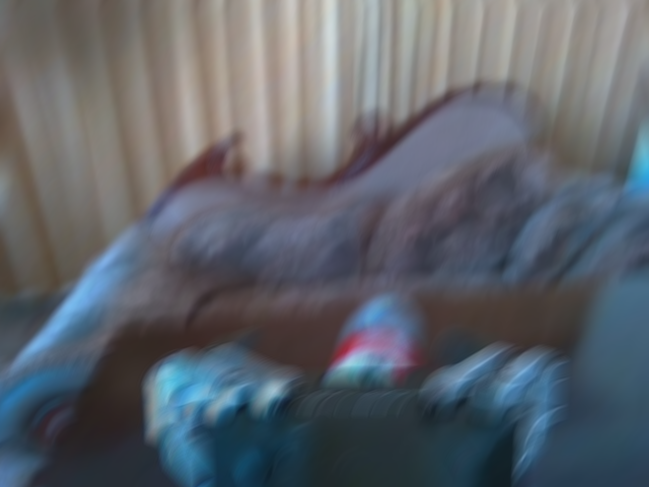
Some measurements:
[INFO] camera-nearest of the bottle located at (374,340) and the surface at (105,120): the bottle located at (374,340)
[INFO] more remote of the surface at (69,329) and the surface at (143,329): the surface at (69,329)
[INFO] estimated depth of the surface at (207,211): 1.4 m
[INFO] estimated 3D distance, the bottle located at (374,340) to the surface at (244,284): 1.1 m
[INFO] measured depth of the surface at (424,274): 1.5 m
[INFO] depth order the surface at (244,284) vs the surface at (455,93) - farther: the surface at (455,93)
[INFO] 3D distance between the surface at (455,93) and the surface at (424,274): 0.8 m
